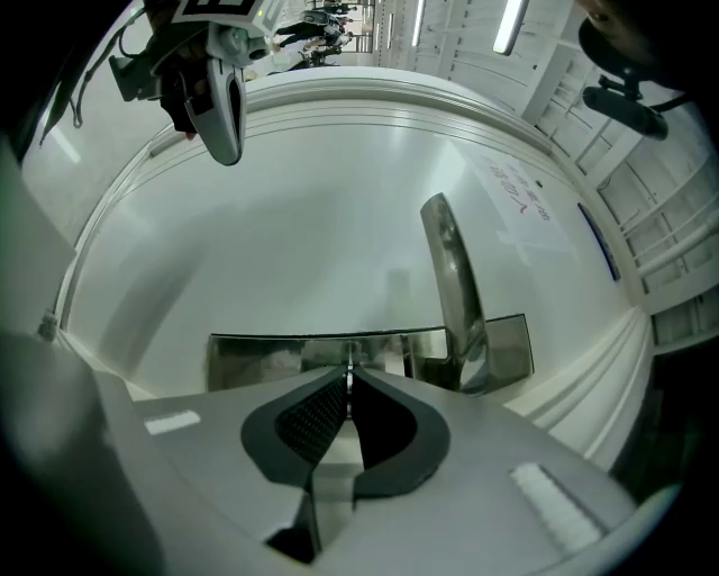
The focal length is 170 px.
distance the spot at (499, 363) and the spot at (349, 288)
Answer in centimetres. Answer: 16.4 cm
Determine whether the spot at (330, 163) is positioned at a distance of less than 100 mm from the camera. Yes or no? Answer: No
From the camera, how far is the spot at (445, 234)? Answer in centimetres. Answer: 10.3 cm
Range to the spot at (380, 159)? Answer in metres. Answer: 0.239 m
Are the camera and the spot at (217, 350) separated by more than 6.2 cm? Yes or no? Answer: Yes
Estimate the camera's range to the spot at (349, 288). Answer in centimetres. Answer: 15.6 cm
